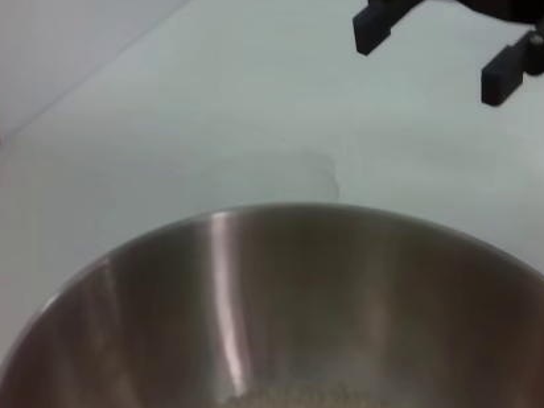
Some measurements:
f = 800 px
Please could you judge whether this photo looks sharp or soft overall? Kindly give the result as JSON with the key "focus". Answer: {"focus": "soft"}
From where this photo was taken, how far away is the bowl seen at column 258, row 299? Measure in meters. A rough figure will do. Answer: 0.37
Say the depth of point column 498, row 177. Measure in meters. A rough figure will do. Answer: 0.55
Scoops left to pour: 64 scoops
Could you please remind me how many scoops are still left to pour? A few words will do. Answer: 64 scoops left
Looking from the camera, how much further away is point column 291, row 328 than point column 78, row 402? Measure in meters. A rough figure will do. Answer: 0.06
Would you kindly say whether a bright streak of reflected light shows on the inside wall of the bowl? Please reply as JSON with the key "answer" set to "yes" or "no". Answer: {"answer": "yes"}
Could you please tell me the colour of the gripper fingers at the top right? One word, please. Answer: Black
